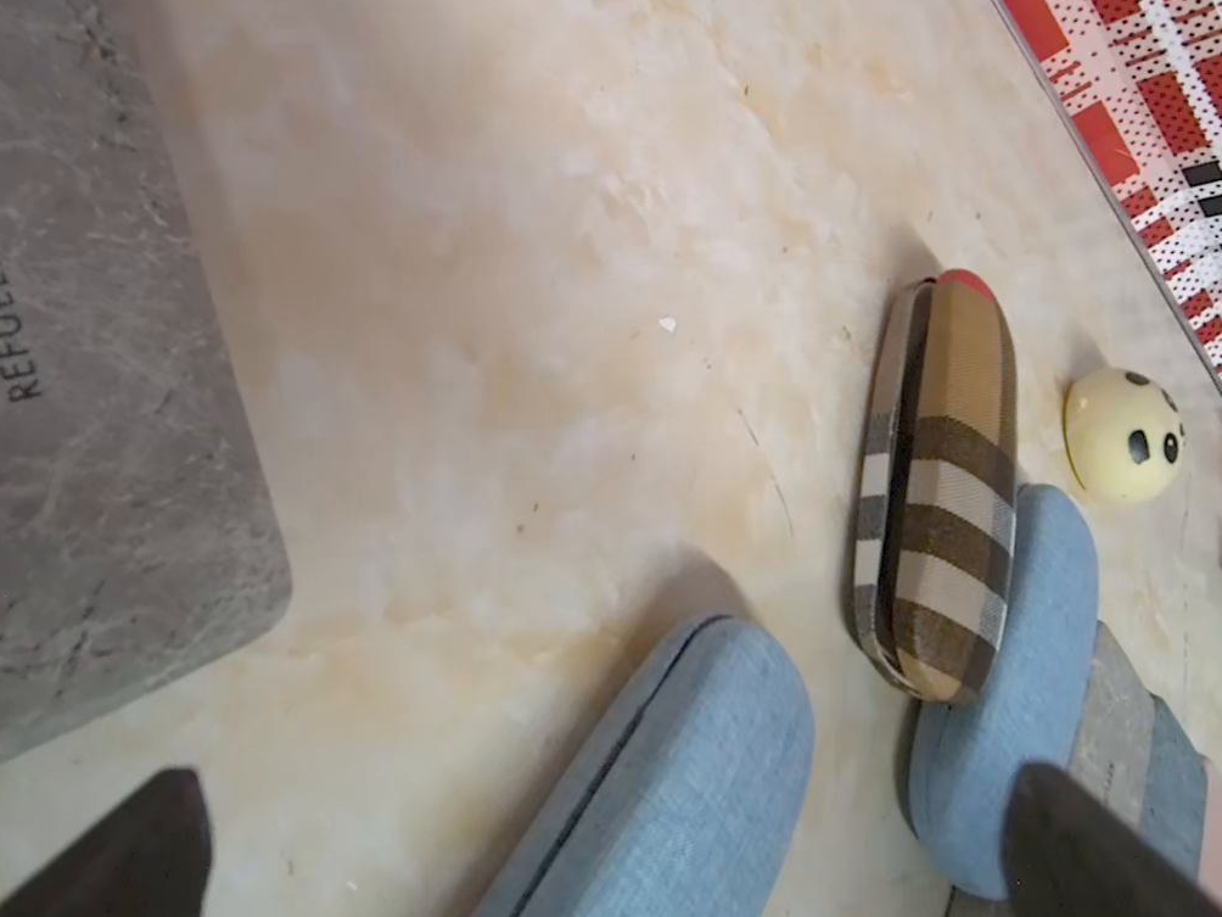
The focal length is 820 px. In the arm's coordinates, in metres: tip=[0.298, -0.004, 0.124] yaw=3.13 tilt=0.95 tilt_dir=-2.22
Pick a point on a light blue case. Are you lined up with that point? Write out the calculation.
Light blue case: at (622, 885)
Spot straight below the gripper: (272, 694)
Gap right in the picture ~ 0.073 m
Gap up in the picture ~ -0.041 m
Picture right, in the arm's axes = (cos(yaw), sin(yaw)) = (cos(3.13), sin(3.13)) = (-1.000, 0.012)
Picture up, in the arm's axes = (-sin(yaw), cos(yaw)) = (-0.012, -1.000)
Move = gap right * picture right + gap up * picture up = 0.073 * (-1.000, 0.012) + (-0.041) * (-0.012, -1.000) = (-0.073, 0.042) m
New position = tip + move = (0.298, -0.004) + (-0.073, 0.042) = (0.225, 0.038) m
Distance to move = sqrt((-0.073)**2 + 0.042**2) = 0.084 m
Lined up (within 0.02 m)? 0.084 >= 0.02, so no
